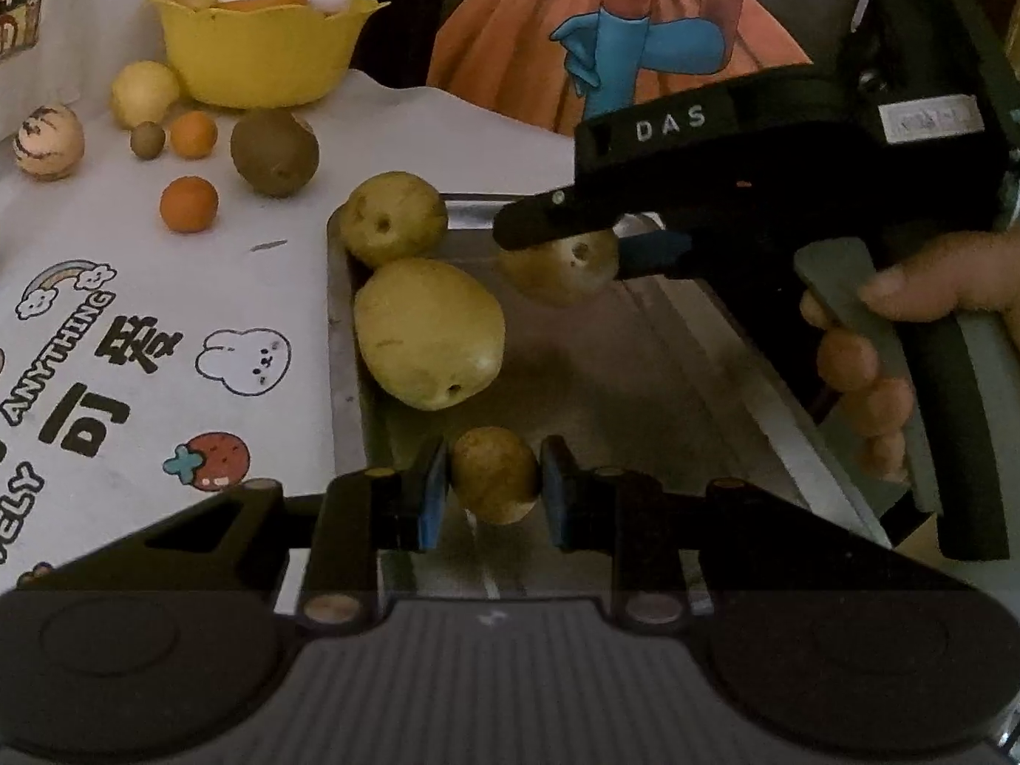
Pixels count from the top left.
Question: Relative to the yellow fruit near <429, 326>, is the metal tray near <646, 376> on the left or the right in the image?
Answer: right

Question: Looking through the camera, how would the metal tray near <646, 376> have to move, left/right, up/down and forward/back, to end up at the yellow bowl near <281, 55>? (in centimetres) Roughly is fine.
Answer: 24 to the left, then 23 up, then 11 forward

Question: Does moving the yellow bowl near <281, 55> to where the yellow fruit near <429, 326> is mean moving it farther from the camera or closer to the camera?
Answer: closer

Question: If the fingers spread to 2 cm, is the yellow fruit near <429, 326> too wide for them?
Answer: Yes

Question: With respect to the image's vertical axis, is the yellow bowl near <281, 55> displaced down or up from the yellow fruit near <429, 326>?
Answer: up

